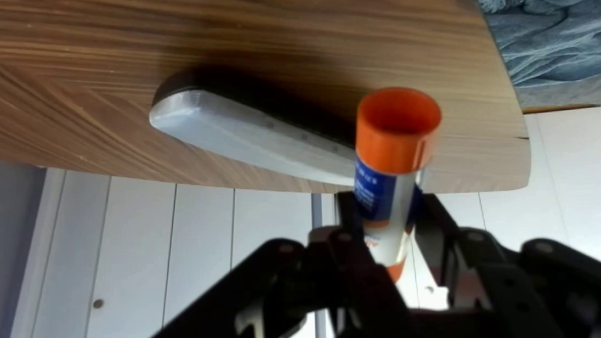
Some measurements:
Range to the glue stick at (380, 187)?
~0.5 ft
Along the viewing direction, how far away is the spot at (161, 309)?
~6.7 ft
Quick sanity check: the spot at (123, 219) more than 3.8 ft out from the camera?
yes
